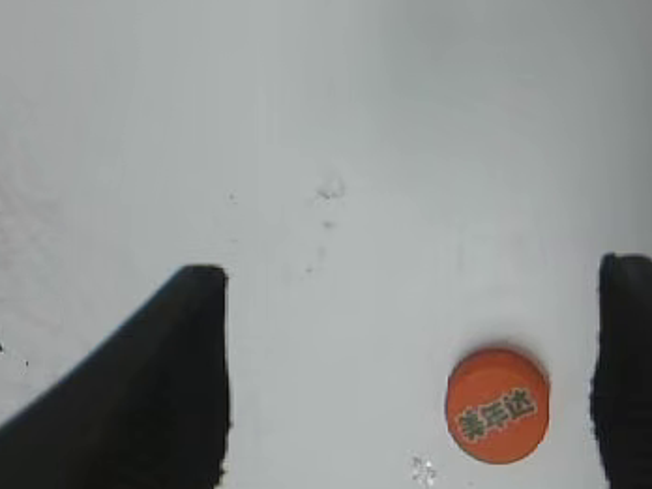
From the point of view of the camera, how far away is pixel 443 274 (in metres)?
0.266

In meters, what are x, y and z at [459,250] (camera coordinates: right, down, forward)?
(0.038, 0.002, 0.263)

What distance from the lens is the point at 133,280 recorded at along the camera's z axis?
28.6 cm

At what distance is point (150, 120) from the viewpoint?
274mm

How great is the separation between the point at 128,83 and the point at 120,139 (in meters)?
0.017

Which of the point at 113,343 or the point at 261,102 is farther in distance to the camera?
the point at 261,102

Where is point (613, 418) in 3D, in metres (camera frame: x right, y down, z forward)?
(0.034, 0.021, 0.110)

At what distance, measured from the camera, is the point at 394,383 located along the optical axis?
276 millimetres

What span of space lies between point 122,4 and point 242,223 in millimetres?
72

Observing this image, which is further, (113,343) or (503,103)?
(503,103)

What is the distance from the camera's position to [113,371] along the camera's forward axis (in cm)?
9.4

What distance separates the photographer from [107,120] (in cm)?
27.7

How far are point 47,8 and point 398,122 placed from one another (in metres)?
0.108

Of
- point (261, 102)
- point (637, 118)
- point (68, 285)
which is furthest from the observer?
point (68, 285)

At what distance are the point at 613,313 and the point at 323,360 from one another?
177mm

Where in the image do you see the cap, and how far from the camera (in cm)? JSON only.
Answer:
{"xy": [495, 409], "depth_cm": 25.8}

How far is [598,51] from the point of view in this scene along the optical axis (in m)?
0.243

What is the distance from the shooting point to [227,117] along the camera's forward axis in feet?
0.882
